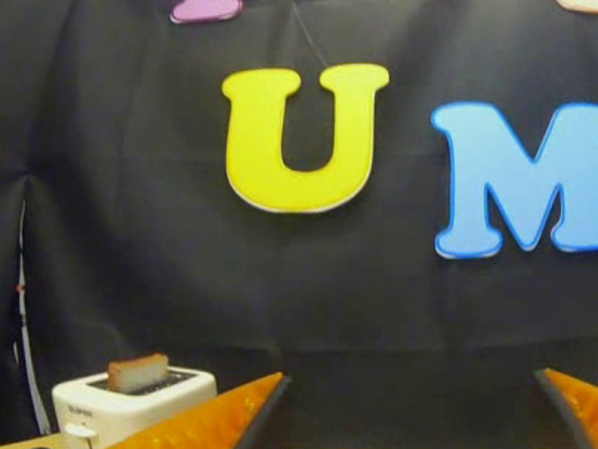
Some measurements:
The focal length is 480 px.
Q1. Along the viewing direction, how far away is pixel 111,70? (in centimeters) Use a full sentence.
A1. The camera sees pixel 111,70 at a depth of 91.2 cm.

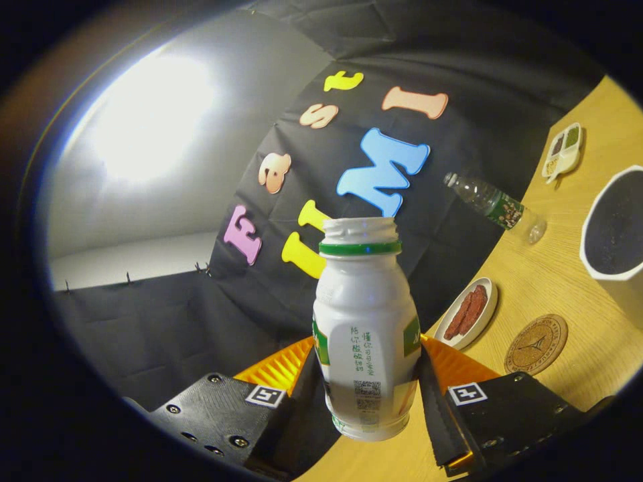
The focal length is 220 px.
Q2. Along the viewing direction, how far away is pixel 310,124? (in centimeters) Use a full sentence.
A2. The camera sees pixel 310,124 at a depth of 92.7 cm.

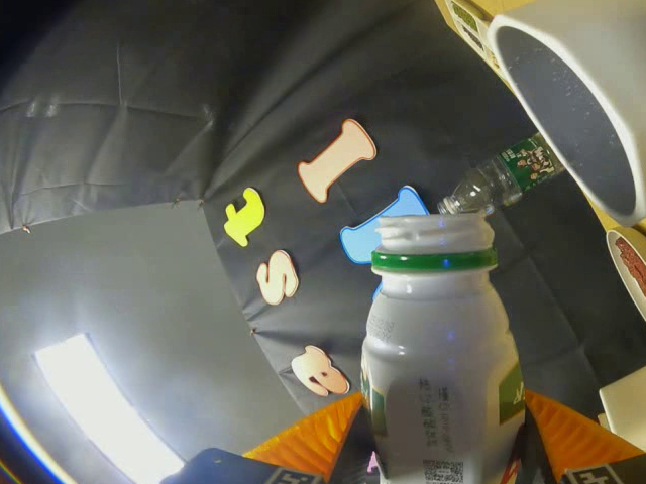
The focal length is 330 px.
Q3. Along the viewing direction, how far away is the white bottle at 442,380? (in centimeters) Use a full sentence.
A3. The camera sees the white bottle at 442,380 at a depth of 8.1 cm.

